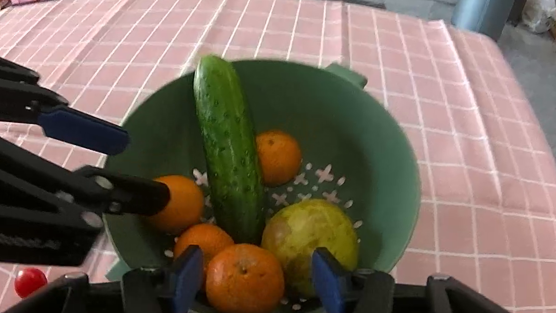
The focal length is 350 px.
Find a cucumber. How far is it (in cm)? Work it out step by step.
Pixel: (229, 156)
Edges: (204, 154), (256, 145)
Apparent size = √((256 − 204)² + (154 − 145)²) = 53 px
Physical size ≈ 3.6 cm
Distance = focal length × physical size ÷ apparent size = 350 × 3.6 ÷ 53 = 23.8 cm
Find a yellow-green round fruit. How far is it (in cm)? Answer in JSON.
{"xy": [310, 235], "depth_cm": 19.4}
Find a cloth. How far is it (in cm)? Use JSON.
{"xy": [472, 161], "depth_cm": 30.3}
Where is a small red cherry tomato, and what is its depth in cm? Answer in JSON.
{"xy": [30, 280], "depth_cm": 21.4}
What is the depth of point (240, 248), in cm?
18.7
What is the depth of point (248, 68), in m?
0.264
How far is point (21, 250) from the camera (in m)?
0.081
